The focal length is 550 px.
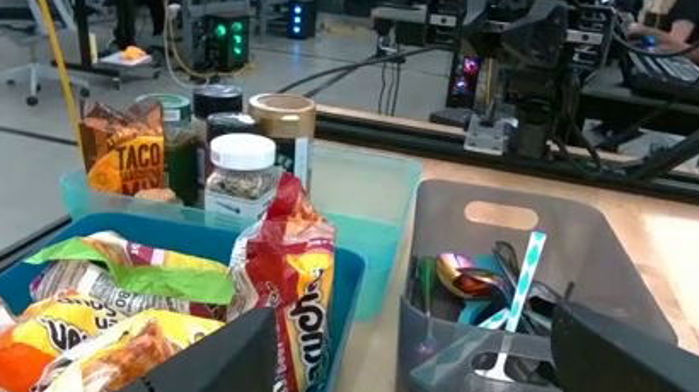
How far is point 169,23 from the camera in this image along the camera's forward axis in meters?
4.721

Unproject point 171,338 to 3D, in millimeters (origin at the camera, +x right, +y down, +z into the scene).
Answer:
(-61, 49, 187)

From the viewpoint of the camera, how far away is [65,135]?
3224 mm

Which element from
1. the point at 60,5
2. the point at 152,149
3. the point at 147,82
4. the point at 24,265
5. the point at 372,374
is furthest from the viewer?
the point at 147,82

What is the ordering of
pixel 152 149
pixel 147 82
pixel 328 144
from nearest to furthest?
pixel 152 149 → pixel 328 144 → pixel 147 82

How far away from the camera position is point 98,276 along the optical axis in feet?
0.854

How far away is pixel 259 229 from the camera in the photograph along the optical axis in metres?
0.269

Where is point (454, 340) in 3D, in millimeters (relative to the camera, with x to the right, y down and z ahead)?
(51, 70, 264)

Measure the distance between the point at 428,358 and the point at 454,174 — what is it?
438 mm

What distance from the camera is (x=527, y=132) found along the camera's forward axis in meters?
0.713

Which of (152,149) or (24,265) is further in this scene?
(152,149)

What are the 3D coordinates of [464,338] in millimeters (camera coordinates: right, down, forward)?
(55, 69, 262)

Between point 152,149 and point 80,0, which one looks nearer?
point 152,149

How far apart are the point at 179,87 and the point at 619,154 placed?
401.0cm

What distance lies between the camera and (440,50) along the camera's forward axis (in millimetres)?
1131

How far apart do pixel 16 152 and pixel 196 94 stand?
2909mm

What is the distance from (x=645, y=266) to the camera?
50.8 centimetres

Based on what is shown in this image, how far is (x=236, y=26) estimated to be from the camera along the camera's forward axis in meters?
5.050

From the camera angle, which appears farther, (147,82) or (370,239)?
(147,82)

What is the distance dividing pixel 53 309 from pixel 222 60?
5.054 m

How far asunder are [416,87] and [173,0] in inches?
92.48

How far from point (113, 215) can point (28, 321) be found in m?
0.153

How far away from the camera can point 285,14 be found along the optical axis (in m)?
6.013
